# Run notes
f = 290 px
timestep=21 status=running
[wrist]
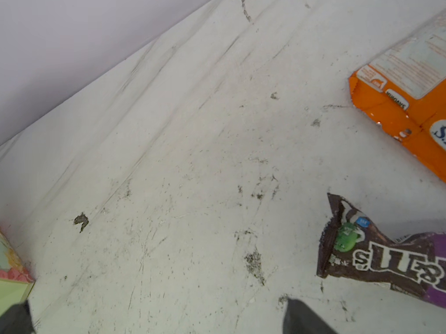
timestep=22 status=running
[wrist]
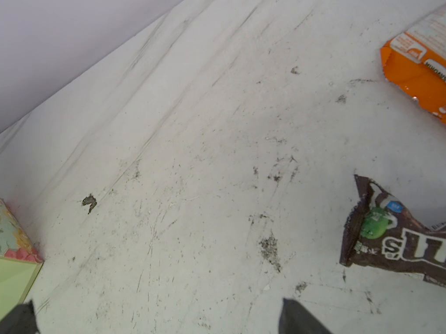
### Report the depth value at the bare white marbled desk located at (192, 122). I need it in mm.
359

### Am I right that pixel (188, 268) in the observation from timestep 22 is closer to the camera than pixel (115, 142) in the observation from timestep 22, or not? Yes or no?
yes

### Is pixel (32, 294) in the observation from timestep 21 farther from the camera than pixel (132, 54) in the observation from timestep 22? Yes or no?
no

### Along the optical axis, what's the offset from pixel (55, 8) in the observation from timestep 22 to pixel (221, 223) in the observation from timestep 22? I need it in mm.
-142

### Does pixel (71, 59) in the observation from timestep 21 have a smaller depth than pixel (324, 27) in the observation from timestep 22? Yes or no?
no

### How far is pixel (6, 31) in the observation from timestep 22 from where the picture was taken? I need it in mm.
450

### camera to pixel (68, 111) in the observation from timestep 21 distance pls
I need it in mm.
530

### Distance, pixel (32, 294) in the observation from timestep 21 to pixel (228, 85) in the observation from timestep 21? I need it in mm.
389

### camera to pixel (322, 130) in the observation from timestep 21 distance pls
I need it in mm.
311

